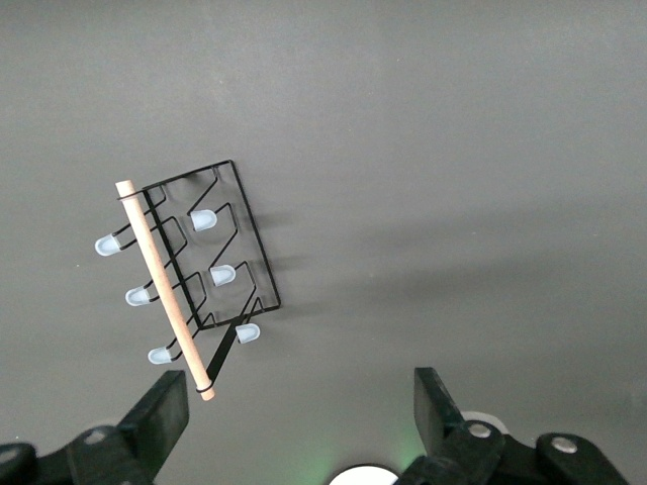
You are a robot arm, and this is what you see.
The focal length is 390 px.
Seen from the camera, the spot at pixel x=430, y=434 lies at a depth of 130 mm.
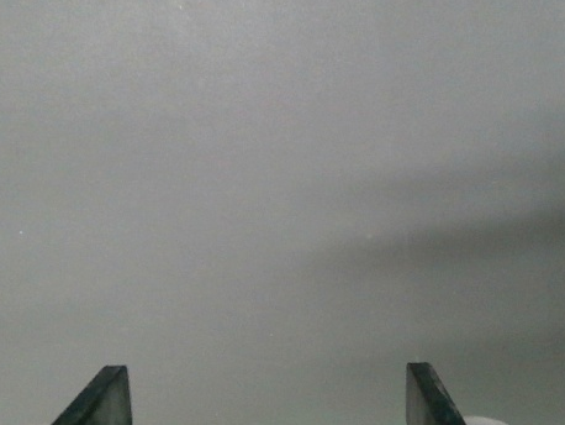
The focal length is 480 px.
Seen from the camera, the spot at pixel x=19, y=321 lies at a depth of 648 mm.
